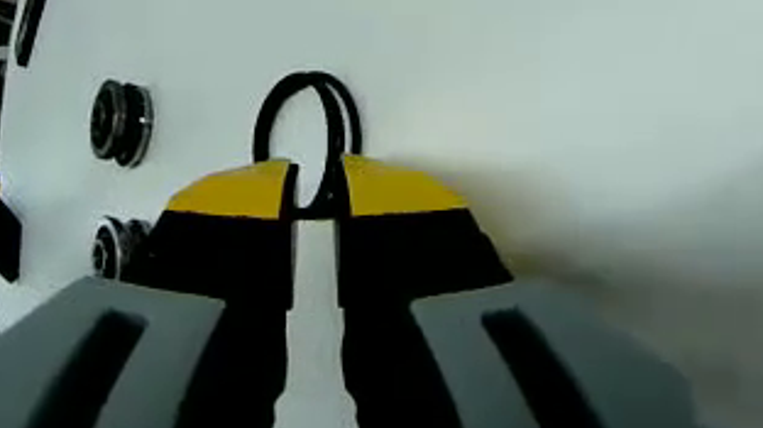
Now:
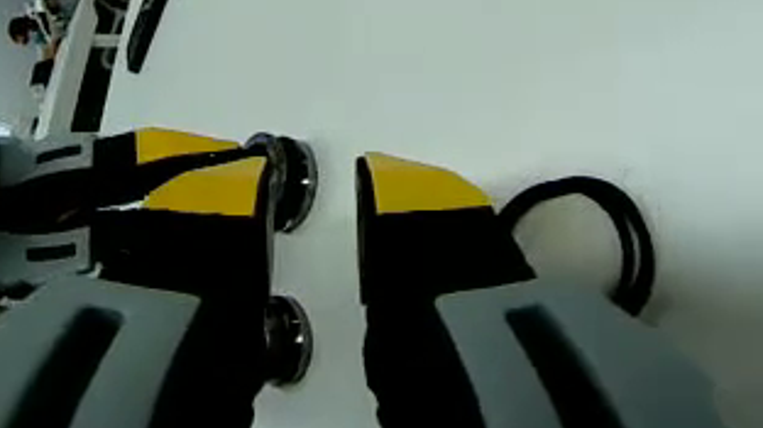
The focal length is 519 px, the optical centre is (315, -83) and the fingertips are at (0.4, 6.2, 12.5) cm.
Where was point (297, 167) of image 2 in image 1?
[136, 107]
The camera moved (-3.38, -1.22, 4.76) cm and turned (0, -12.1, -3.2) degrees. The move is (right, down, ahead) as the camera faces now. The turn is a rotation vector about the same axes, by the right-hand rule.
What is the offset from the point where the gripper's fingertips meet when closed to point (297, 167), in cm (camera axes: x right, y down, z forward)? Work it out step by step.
Same point in image 1: (136, 107)
Lens distortion: noticeable, but triangulation still works here
With the camera's turn undone = (136, 107) rotated by (0, 12.1, 3.2) degrees = (242, 91)
Parallax in y = 91 - 167 = -76 px
Pixels from centre = 91 - (-83) = 174 px
Depth = (focal length * move down - pixels from centre * move ahead) / parallax = (519 * (-1.22) - 174 * 4.76) / (-76) = (-633.18 - 828.24) / (-76) = -1461.42 / (-76) = 19.2 cm
Right of the camera ≈ -0.7 cm
Down from the camera ≈ 10.1 cm
From the fingertips = (right, down, depth) - fingertips = (-0.7, 10.1, 19.2) - (0.4, 6.2, 12.5) = (-1.1, 3.9, 6.7) cm
Between the fingers? no
